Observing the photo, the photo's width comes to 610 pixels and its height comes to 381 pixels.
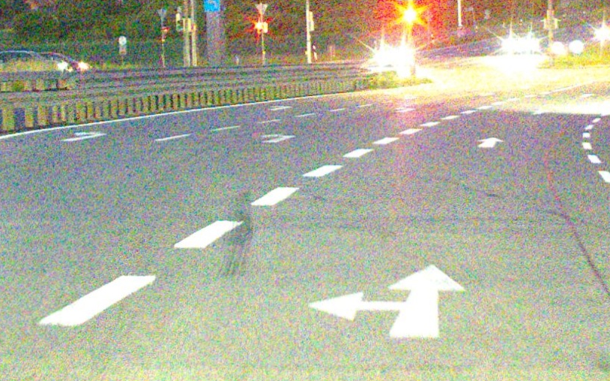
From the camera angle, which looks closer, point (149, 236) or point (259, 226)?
point (149, 236)

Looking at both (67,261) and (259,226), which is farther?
(259,226)

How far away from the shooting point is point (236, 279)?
17.6 meters

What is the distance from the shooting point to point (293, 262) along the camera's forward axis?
19.0 meters

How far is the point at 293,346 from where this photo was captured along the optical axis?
1345cm

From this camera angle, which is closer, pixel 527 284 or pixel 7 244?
pixel 527 284

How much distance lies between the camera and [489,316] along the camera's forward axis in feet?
49.7

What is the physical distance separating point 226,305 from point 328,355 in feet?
9.25

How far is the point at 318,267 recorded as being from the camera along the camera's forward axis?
61.1 feet

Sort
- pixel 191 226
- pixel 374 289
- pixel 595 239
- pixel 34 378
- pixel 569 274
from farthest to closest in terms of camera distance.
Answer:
pixel 191 226 → pixel 595 239 → pixel 569 274 → pixel 374 289 → pixel 34 378

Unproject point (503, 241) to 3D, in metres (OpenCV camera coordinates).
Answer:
(1.63, 0.41, 21.12)

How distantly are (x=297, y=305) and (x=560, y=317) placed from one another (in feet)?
5.62

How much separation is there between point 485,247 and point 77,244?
10.7 feet

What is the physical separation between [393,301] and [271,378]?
3.92m

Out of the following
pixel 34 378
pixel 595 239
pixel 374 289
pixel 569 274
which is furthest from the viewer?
pixel 595 239

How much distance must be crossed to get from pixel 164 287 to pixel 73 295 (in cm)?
88

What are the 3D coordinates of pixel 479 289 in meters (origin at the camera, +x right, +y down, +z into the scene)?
(1.14, 0.65, 16.81)

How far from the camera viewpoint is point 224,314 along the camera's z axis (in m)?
15.2

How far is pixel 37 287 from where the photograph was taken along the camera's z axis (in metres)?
16.8

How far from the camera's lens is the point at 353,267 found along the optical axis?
61.1ft

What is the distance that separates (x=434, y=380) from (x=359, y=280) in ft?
18.3

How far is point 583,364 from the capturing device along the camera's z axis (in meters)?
12.7

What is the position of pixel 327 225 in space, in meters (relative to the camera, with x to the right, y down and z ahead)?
(0.21, 0.31, 23.00)
